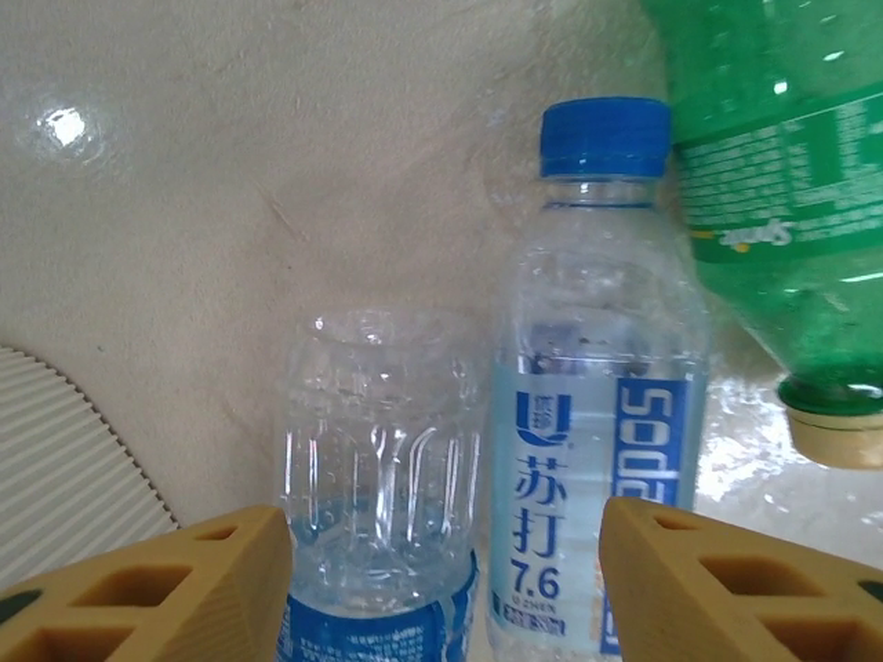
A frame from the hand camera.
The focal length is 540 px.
Select the object closer to the gripper's fingertips: the blue label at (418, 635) or the blue cap at (604, 134).
The blue label
Would a person carrying the green Sprite bottle over to the blue cap at (604, 134) have to move it toward the right or the left side of the photo?
Left
which way would the yellow cap at (845, 442) have to go, left or right, to be in the middle of the frame horizontally?
Left
Compared with the green Sprite bottle, is the blue label down or up in the picture?
Down
